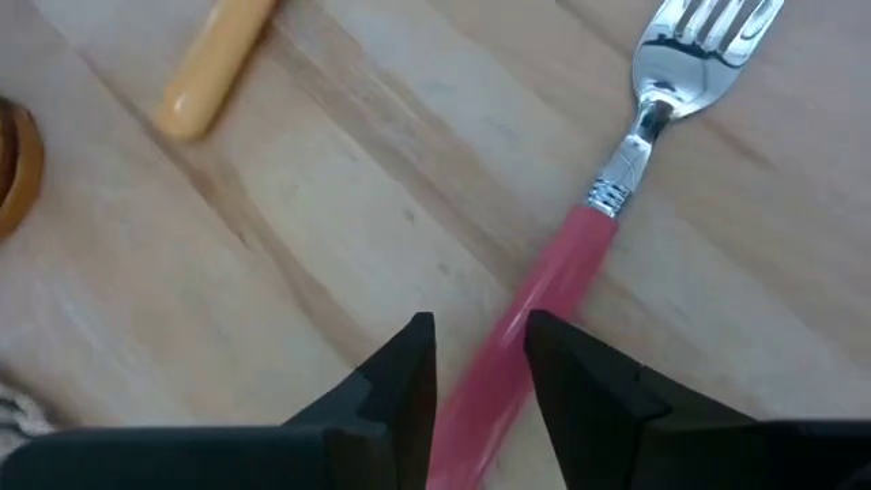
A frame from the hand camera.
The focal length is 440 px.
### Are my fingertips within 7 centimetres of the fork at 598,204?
Yep.

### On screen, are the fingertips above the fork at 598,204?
Nope.

